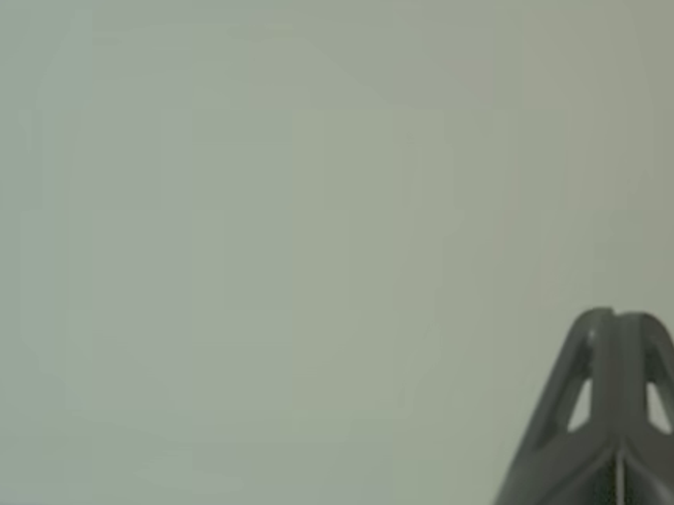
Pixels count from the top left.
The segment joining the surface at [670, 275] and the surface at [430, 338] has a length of 9 inches.
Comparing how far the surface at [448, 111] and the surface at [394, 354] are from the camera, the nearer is the surface at [448, 111].
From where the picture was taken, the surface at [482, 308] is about 29 inches away.
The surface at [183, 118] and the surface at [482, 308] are 12 inches apart.
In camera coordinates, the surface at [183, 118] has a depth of 26 inches.
